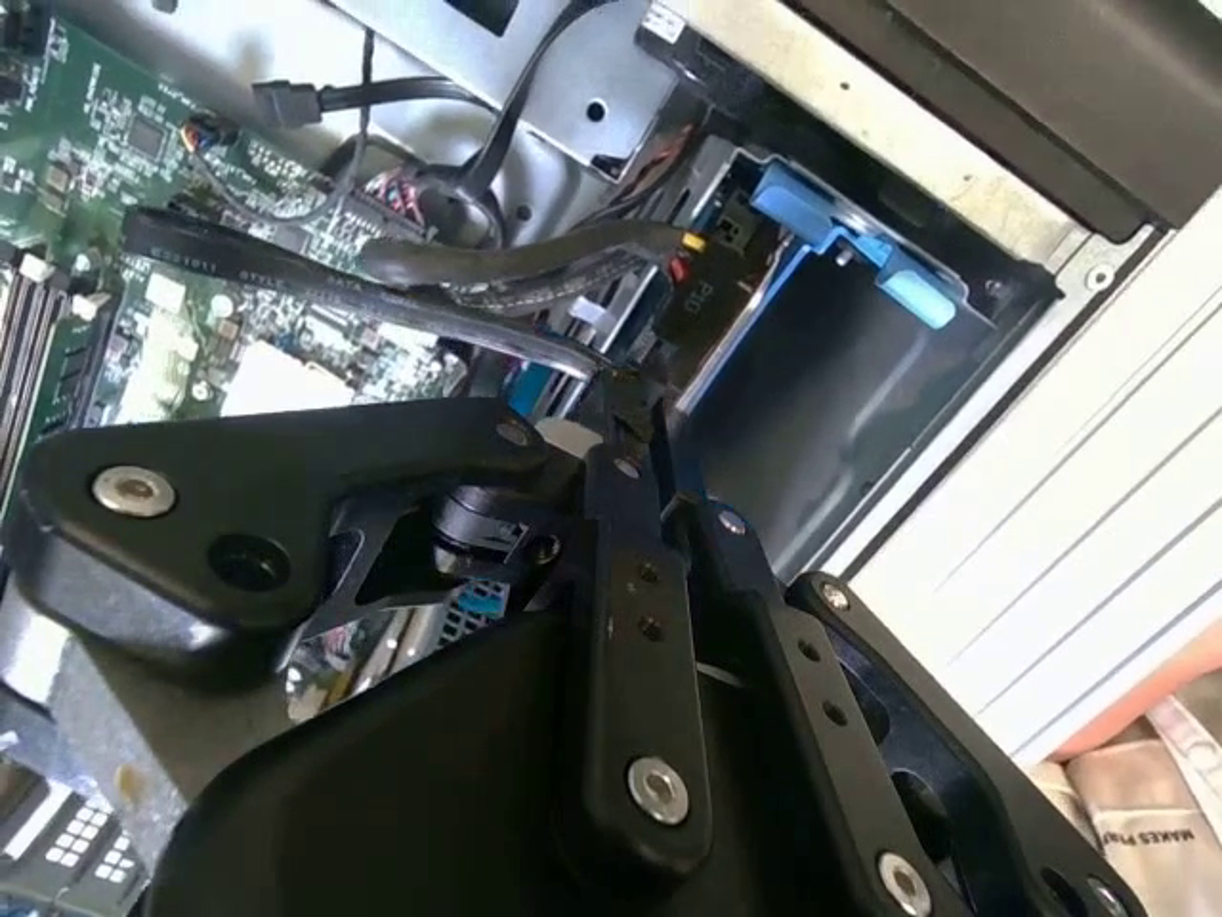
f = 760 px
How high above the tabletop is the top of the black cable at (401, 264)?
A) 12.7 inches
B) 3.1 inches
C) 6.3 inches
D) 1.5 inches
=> C
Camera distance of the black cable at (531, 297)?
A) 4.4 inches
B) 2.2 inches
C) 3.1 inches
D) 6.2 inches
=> D
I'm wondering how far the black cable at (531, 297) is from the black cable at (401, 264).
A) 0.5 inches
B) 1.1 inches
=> B
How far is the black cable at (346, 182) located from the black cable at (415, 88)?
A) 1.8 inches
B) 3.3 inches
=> A
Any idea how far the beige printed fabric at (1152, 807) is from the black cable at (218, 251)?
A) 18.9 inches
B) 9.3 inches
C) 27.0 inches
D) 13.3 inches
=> C
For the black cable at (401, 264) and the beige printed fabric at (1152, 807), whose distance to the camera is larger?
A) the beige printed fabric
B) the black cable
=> A
